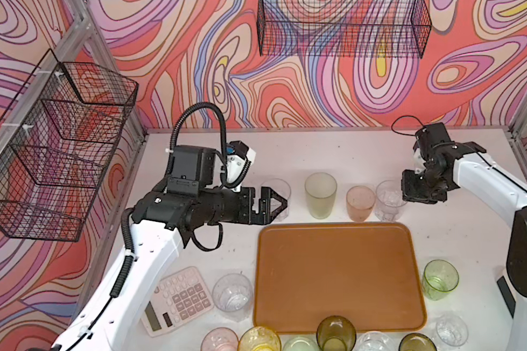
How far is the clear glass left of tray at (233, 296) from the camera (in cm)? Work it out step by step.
Physical size ≈ 9.7 cm
Edge pixels: (218, 311), (248, 281)
Size in the image = √((248 − 218)² + (311 − 281)²) = 42 px
Focal length ≈ 390 px
Depth = focal length × physical size ÷ size in the image = 390 × 9.7 ÷ 42 = 90.1 cm
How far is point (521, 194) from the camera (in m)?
0.581
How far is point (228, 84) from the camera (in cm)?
114.7
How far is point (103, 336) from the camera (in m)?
0.417
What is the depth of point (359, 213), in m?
1.016
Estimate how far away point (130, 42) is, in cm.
102.5
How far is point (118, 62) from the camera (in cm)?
106.4
